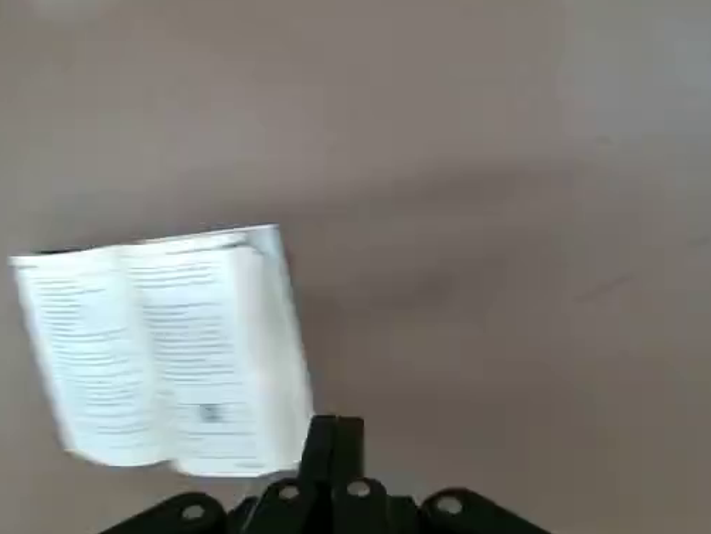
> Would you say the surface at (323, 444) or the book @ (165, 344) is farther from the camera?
The book @ (165, 344) is more distant.
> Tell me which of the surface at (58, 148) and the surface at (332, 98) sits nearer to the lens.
Looks like the surface at (332, 98).
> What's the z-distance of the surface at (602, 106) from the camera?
Somewhere near 0.385 m.
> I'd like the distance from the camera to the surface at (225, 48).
I'd estimate 0.485 m.
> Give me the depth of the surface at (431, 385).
Roughly 0.490 m from the viewpoint.
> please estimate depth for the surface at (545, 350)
About 0.444 m.
